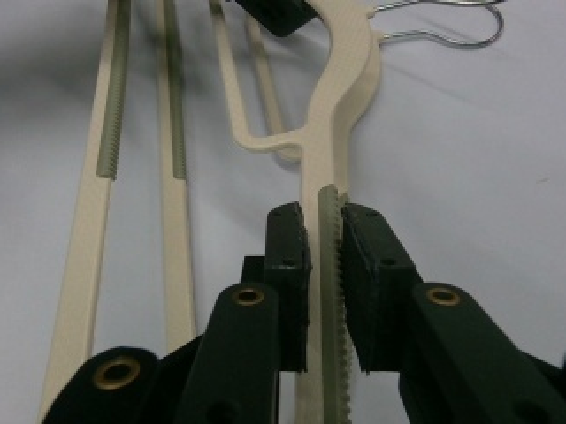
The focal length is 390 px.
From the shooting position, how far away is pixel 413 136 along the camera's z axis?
0.197 m

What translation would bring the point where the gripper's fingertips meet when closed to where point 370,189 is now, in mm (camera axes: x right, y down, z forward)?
(32, -17, 72)

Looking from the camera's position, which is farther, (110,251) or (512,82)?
(512,82)

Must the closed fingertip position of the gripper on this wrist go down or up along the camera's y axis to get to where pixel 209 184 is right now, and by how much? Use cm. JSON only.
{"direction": "up", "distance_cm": 2.0}

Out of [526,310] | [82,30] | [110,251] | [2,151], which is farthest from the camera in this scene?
[82,30]

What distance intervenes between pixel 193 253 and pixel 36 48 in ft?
0.604

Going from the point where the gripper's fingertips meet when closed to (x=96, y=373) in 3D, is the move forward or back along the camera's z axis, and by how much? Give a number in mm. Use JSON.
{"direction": "back", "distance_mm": 57}

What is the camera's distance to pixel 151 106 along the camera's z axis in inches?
8.51

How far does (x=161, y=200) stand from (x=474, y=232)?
14.7 centimetres

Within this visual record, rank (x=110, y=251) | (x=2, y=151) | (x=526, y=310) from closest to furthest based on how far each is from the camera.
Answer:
(x=526, y=310)
(x=110, y=251)
(x=2, y=151)

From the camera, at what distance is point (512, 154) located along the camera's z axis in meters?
0.189

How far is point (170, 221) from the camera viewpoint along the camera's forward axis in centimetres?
18.0

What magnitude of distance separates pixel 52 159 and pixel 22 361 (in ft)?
0.332

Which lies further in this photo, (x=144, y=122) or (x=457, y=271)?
(x=144, y=122)

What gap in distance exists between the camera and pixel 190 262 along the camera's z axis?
17.1 centimetres

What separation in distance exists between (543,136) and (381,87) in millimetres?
86

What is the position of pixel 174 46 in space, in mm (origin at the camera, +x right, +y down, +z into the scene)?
(-67, -101, 235)

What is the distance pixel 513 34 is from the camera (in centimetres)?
22.6

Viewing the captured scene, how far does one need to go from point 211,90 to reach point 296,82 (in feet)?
0.159

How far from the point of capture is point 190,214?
0.183 metres

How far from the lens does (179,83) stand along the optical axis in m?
0.221

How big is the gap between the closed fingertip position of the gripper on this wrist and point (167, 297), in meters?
0.085

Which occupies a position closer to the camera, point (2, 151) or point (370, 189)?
point (370, 189)

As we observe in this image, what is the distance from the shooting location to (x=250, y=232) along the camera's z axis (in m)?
0.177

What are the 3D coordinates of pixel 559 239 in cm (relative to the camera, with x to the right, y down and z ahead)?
(12.2, 1.2, 16.7)

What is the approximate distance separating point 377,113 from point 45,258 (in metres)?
0.178

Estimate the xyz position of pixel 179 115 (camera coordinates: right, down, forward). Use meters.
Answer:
(-0.055, -0.052, 0.206)
